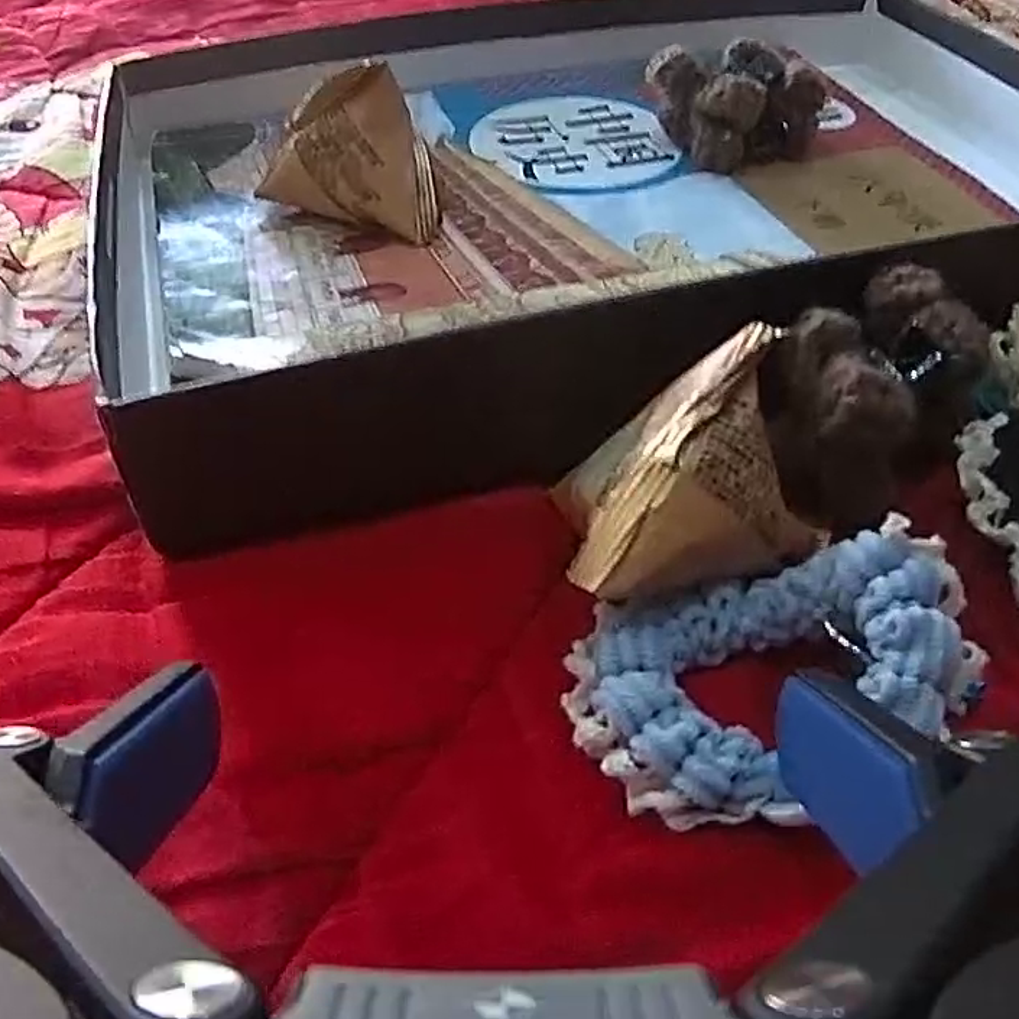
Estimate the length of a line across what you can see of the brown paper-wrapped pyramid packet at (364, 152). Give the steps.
True size ≈ 4.6 cm
Edges: (343, 221), (390, 68)
Size in the image = sqrt((390 - 343)^2 + (221 - 68)^2) = 160 px
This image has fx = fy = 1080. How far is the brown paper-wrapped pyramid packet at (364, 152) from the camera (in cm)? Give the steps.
Depth = focal length * true size / size in the image = 1080 * 4.6 / 160 = 31.1 cm
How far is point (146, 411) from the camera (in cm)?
19.1
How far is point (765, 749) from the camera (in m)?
0.170
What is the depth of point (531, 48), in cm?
39.7
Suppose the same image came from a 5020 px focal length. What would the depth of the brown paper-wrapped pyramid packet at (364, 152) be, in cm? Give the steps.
Depth = focal length * true size / size in the image = 5020 * 4.6 / 160 = 144.3 cm
